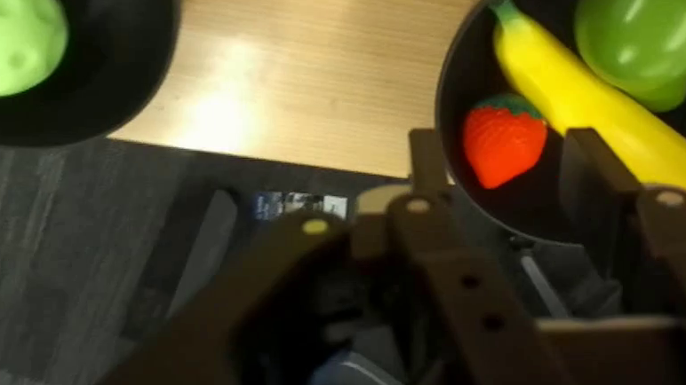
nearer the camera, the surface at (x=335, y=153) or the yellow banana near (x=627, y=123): yellow banana near (x=627, y=123)
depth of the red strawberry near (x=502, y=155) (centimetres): 33.0
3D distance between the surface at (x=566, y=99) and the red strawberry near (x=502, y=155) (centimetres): 4.4
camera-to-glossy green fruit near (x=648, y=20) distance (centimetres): 28.3
